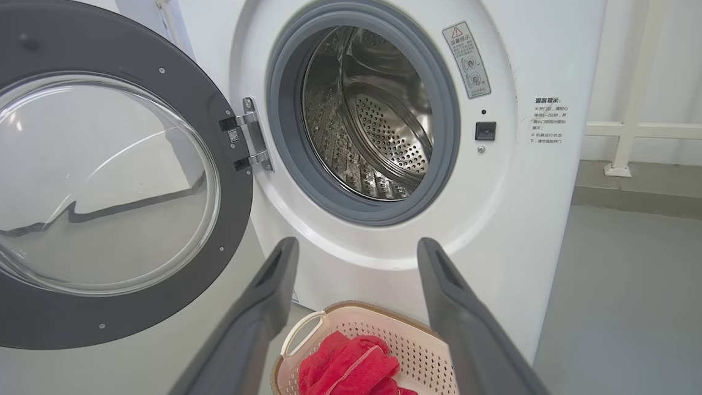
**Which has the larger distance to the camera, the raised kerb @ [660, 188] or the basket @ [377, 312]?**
raised kerb

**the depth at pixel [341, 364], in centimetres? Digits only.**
43

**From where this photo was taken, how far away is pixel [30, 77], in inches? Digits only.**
13

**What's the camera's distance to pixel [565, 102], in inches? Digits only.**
11

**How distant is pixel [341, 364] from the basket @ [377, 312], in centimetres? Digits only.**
13

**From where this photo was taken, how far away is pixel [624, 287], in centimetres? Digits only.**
65

